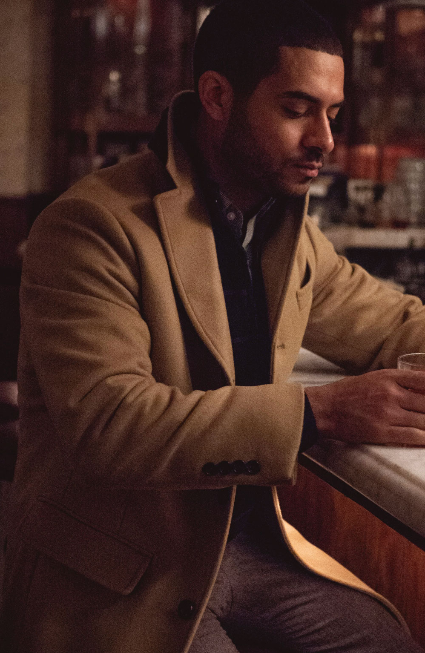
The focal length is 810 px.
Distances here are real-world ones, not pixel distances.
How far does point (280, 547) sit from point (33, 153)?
4821 millimetres

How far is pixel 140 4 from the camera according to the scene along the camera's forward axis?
18.5 feet

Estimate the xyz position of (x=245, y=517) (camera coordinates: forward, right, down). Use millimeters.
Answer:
(1393, 57, 326)

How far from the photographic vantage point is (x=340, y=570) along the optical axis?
1.45 m

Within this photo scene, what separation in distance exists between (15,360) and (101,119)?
11.3 ft

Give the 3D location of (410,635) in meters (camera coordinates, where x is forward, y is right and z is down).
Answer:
(1.42, 0.35, 0.54)

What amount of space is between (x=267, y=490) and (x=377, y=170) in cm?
503

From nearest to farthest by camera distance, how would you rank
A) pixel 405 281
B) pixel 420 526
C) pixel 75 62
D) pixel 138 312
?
pixel 420 526 < pixel 138 312 < pixel 405 281 < pixel 75 62

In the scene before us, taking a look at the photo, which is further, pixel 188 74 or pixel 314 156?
pixel 188 74

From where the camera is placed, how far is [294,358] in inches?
56.4

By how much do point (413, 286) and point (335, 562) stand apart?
0.86 metres

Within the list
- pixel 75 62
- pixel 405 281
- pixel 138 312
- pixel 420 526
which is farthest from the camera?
pixel 75 62

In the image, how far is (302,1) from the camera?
1366 millimetres

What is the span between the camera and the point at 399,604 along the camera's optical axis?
1529 millimetres

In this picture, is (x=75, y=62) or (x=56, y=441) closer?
(x=56, y=441)

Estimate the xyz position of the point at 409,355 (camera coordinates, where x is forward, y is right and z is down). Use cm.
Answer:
(136, 33, 5)

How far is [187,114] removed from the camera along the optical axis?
1483 millimetres

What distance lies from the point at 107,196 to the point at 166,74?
4.77 meters

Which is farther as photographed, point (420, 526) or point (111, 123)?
point (111, 123)

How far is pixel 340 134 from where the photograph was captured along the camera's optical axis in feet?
20.2

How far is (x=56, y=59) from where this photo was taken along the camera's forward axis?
559 cm

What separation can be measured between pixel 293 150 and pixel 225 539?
641 mm

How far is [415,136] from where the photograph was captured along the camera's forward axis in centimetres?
590
